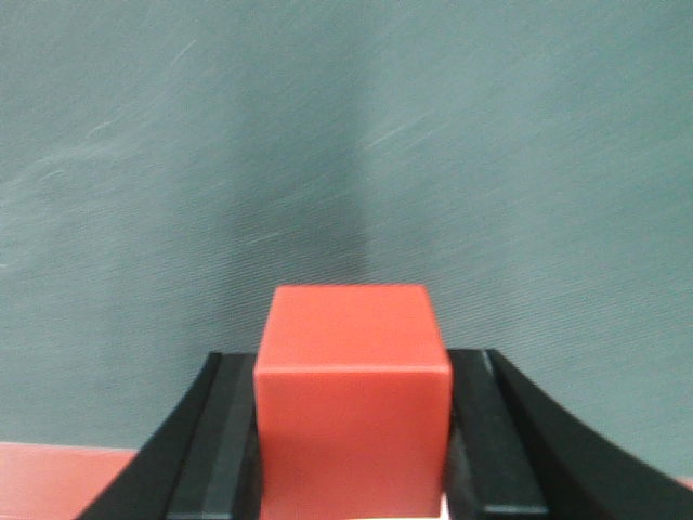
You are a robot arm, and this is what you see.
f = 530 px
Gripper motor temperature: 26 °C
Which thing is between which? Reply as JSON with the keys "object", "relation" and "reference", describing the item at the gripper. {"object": "red block", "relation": "between", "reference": "black gripper fingers"}
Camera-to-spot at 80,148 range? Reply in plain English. The spot at 80,148 lies at roughly 23.7cm from the camera.
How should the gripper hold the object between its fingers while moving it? Firmly and evenly from both sides.
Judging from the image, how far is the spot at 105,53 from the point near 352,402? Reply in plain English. The straight-line distance between the spot at 105,53 and the point near 352,402 is 21.8cm.
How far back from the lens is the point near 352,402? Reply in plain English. The image puts the point near 352,402 at a depth of 9.0cm.
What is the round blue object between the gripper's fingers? It's a red block, not round or blue.
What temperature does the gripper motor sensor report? 26 °C
